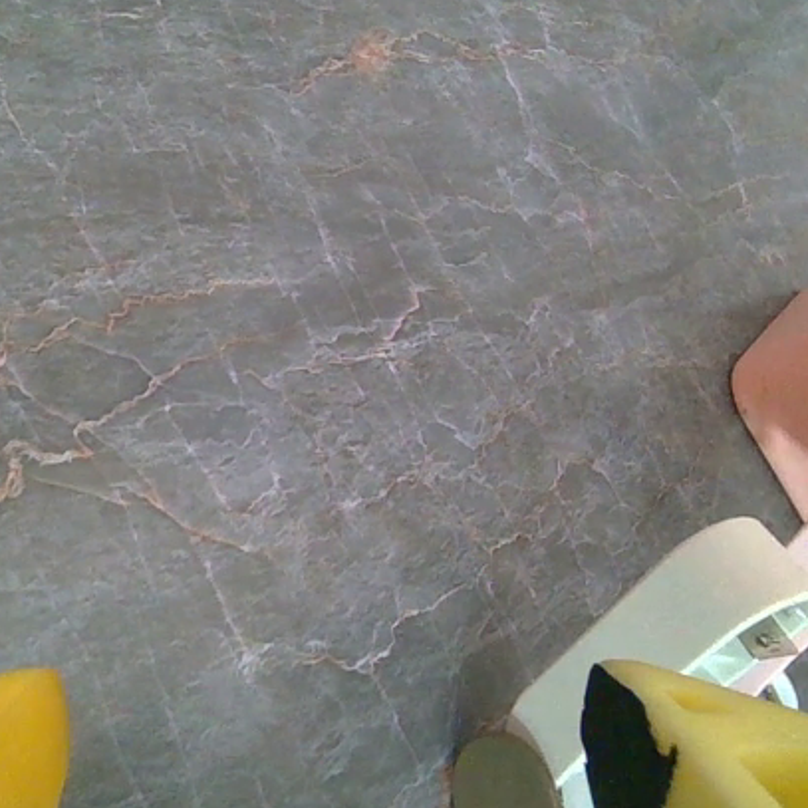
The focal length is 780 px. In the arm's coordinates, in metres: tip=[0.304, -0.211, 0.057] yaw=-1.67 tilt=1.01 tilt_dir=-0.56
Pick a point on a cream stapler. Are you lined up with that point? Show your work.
Cream stapler: pixel (662, 634)
Spot straight below the gripper: (166, 720)
Error right in the picture ≈ 0.059 m
Error up in the picture ≈ 0.012 m
Picture right, in the arm's axes = (cos(yaw), sin(yaw)) = (cos(-1.67), sin(-1.67)) = (-0.099, -0.995)
Picture up, in the arm's axes = (-sin(yaw), cos(yaw)) = (0.995, -0.099)
Move = error right × picture right + error up × picture up = 0.059 × (-0.099, -0.995) + 0.012 × (0.995, -0.099) = (0.006, -0.060) m
New position = tip + move = (0.304, -0.211) + (0.006, -0.060) = (0.310, -0.271) m
Length of the move = √(0.006² + (-0.060)²) = 0.060 m
Lined up (within 0.02 m)? 0.060 ≥ 0.02, so no
